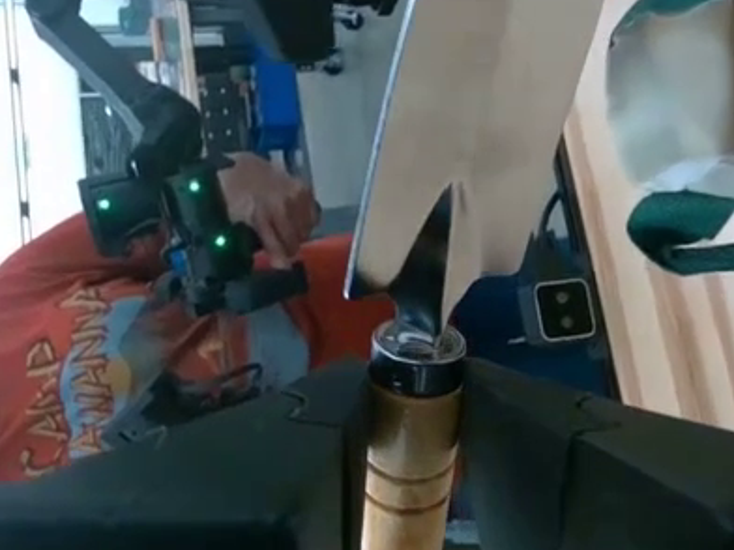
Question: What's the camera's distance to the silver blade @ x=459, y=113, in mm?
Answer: 89 mm

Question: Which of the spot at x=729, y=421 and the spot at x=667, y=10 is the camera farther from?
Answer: the spot at x=729, y=421

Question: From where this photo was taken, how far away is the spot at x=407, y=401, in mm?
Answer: 95 mm

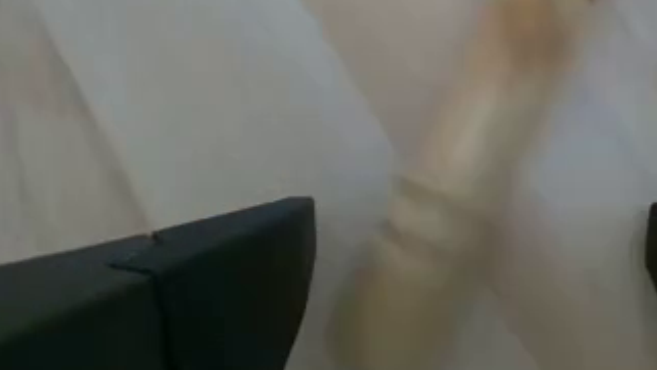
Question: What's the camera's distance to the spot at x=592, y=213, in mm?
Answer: 109 mm

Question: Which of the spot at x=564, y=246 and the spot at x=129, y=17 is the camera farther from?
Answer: the spot at x=129, y=17

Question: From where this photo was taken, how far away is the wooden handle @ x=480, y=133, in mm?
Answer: 105 mm

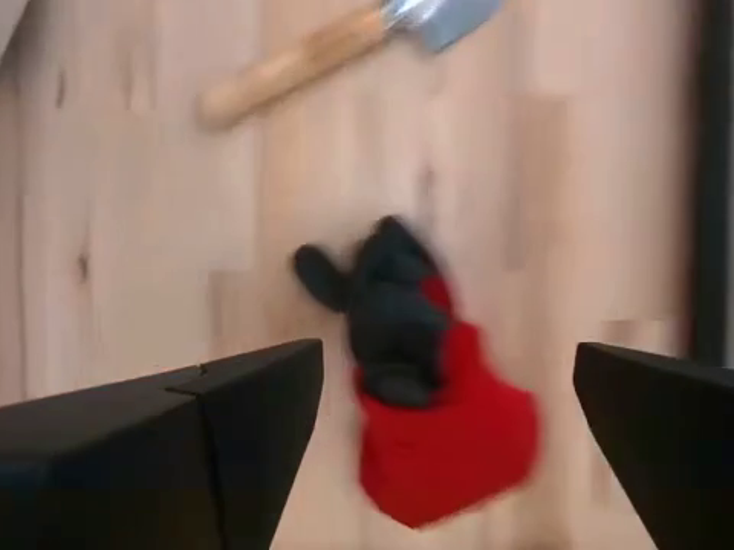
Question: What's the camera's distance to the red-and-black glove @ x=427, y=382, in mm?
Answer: 185 mm

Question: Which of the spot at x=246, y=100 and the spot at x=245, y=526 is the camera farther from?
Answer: the spot at x=246, y=100

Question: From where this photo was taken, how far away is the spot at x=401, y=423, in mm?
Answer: 185 mm

